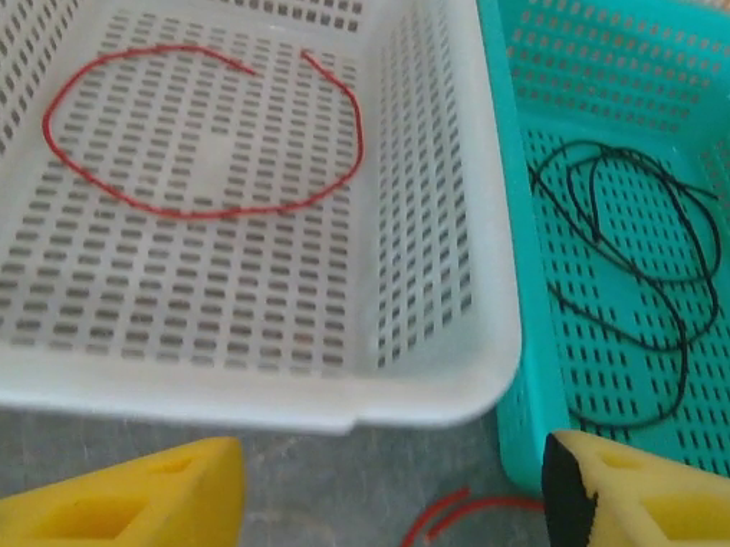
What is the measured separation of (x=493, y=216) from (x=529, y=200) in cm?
2.2

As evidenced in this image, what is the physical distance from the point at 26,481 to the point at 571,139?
40.7 cm

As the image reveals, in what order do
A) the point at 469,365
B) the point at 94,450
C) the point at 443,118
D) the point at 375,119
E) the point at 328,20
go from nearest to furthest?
1. the point at 469,365
2. the point at 94,450
3. the point at 443,118
4. the point at 375,119
5. the point at 328,20

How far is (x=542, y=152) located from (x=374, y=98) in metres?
0.14

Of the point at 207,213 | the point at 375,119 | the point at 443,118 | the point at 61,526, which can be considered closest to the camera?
the point at 61,526

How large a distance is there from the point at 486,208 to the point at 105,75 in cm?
26.1

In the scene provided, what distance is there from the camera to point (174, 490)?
0.241 feet

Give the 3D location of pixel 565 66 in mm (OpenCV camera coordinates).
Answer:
(149, -154, 408)

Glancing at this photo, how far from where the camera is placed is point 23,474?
0.24 meters

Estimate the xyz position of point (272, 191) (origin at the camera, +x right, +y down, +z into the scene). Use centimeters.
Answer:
(-5.5, -4.9, 33.6)

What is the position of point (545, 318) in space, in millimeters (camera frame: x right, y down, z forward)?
(68, 17, 212)

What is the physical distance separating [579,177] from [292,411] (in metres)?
0.32

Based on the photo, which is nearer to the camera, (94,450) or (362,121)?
(94,450)

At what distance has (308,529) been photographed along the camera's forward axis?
25.4cm

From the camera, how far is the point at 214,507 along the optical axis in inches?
3.28

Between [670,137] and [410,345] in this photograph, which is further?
[670,137]

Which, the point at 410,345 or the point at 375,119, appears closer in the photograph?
the point at 410,345

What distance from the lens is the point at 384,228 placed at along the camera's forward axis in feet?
1.04

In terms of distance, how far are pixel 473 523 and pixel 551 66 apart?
12.47 inches

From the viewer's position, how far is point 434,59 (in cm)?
31.3

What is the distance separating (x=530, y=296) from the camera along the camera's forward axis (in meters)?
0.21

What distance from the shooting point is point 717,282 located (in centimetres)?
39.0

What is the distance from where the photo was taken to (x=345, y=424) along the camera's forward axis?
0.18m
